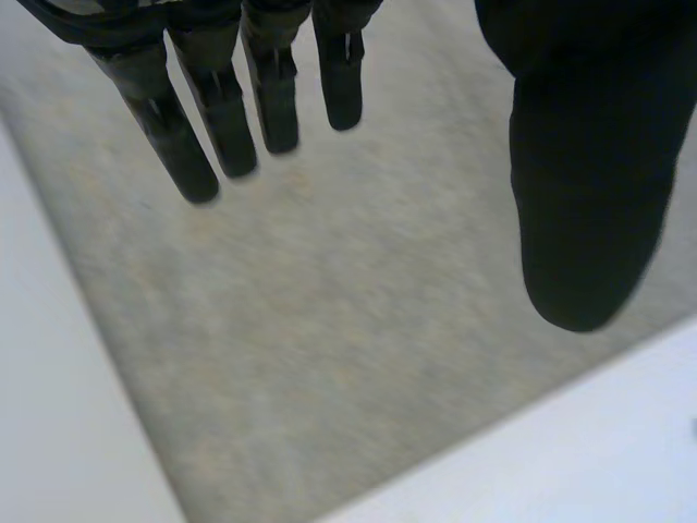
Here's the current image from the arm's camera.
Q1. What is the depth value of the spot at column 352, row 209? Say it as you would aloud.
A1. Fifty-seven centimetres

Q2. Is the spot at column 424, row 363 located more distant from the camera compared to the spot at column 64, row 488? Reply YES or NO.
A2. YES

Q3. Checking: how far is the spot at column 149, row 367 from my camera right now? Say it as you would aloud.
A3. Fifty-five centimetres

Q4. In three-dimensional space, how far apart are the spot at column 352, row 209 and the spot at column 136, row 184? Say it as you would aloud.
A4. Twenty-nine centimetres

